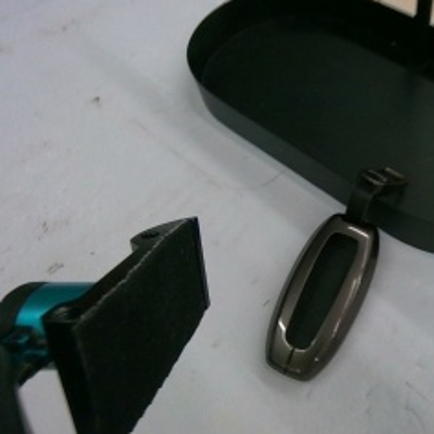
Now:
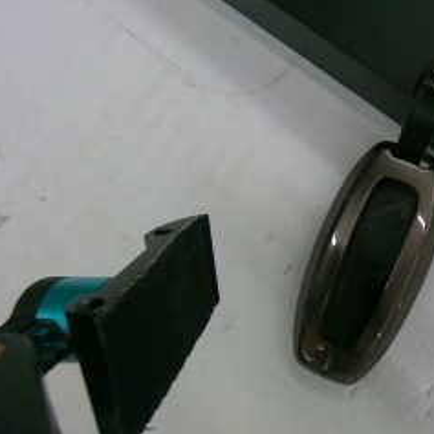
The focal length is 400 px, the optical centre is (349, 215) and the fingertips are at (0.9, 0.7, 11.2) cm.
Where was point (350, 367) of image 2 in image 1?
[306, 362]
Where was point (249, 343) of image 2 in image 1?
[231, 356]
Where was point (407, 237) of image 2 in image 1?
[349, 269]
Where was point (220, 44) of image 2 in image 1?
[234, 160]
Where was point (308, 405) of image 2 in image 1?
[272, 405]
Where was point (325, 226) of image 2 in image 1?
[293, 268]
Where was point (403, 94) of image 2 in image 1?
[348, 182]
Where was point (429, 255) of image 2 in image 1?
[365, 284]
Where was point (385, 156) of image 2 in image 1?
[337, 220]
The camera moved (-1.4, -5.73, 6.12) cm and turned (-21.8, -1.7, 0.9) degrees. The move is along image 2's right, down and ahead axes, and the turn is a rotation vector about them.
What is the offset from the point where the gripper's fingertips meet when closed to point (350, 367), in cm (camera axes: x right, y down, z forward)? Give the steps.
In image 1: (306, 362)
Lens distortion: small
Corrected for the turn = (306, 362) rotated by (21.8, 1.7, -0.9) degrees = (321, 204)
Shift in y = 204 - 367 = -163 px
Pixels from centre = 204 - 215 = -11 px
Depth = (focal length * move down - pixels from centre * move ahead) / shift = (400 * (-5.73) - (-11) * 6.12) / (-163) = (-2292 - (-67.32)) / (-163) = -2224.68 / (-163) = 13.6 cm
Right of the camera = (x - centre x) * depth / focal length = (350 - 349) * 13.6 / 400 = 0.0 cm
Down from the camera = (y - centre y) * depth / focal length = (367 - 215) * 13.6 / 400 = 5.2 cm
From the fingertips = (right, down, depth) - fingertips = (0.0, 5.2, 13.6) - (0.9, 0.7, 11.2) = (-0.9, 4.5, 2.4) cm
If I closed now, would that point be between the fingertips? no
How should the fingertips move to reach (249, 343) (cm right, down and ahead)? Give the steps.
In image 1: (231, 356)
Lens distortion: small
Corrected for the turn = (231, 356) rotated by (21.8, 1.7, -0.9) degrees = (251, 199)
Shift in y = 199 - 343 = -144 px
Pixels from centre = 199 - 215 = -16 px
Depth = (focal length * move down - pixels from centre * move ahead) / shift = (400 * (-5.73) - (-16) * 6.12) / (-144) = (-2292 - (-97.92)) / (-144) = -2194.08 / (-144) = 15.2 cm
Right of the camera = (x - centre x) * depth / focal length = (249 - 349) * 15.2 / 400 = -3.8 cm
Down from the camera = (y - centre y) * depth / focal length = (343 - 215) * 15.2 / 400 = 4.9 cm
From the fingertips = (right, down, depth) - fingertips = (-3.8, 4.9, 15.2) - (0.9, 0.7, 11.2) = (-4.7, 4.2, 4.0) cm
If I closed now, would that point be between the fingertips? no
